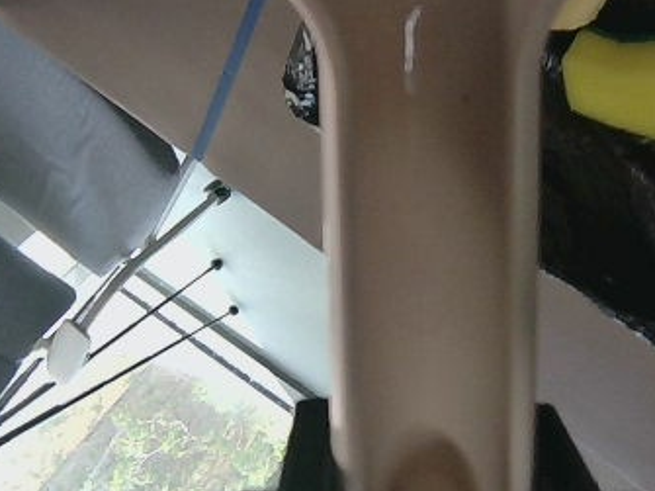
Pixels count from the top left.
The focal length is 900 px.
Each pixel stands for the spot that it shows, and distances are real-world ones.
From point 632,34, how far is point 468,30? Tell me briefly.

Straight-line distance, point 632,34 to point 468,30: 36.6 centimetres.

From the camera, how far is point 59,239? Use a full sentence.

From where the picture was taken, point 59,239 is about 165.8 centimetres away.

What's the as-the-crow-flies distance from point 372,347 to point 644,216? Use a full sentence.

distance from point 372,347 to point 644,216 is roughly 38.6 centimetres

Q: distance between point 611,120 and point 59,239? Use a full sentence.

The vector from point 611,120 to point 59,239 has a length of 134.2 centimetres.

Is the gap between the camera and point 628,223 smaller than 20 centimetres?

No.

